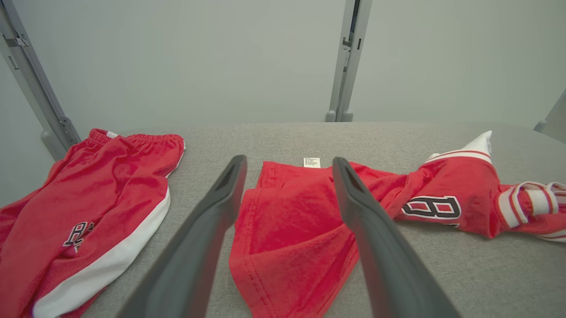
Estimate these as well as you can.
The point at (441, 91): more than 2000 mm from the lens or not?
No
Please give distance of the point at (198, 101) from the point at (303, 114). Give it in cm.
roughly 39 cm
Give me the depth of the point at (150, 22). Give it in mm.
624 mm or so.
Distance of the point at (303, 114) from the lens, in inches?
Roughly 33 in.
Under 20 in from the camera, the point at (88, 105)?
No
